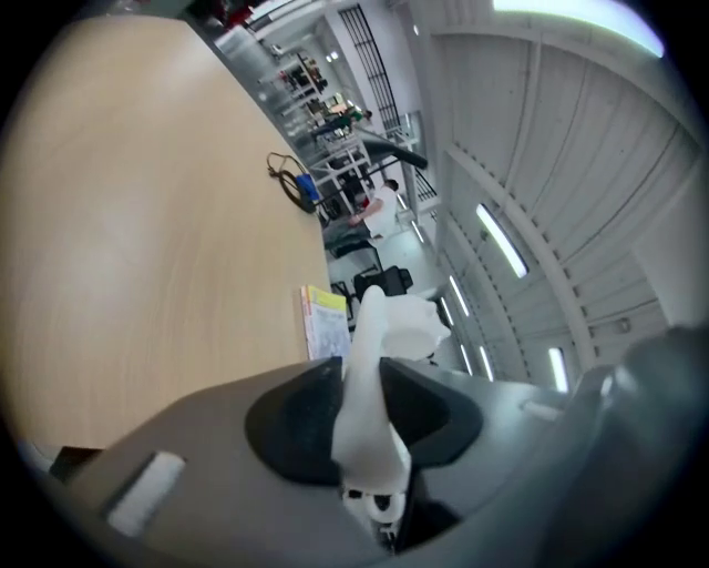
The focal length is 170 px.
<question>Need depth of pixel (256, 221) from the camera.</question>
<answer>About 0.33 metres</answer>
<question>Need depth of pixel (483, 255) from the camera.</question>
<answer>About 2.88 metres</answer>
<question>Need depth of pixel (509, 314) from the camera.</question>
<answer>About 2.47 metres</answer>
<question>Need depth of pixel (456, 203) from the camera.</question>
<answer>About 3.15 metres</answer>
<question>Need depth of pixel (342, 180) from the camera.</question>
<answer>About 2.34 metres</answer>
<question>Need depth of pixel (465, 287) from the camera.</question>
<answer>About 4.03 metres</answer>
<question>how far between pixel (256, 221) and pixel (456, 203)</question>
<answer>About 3.95 metres</answer>
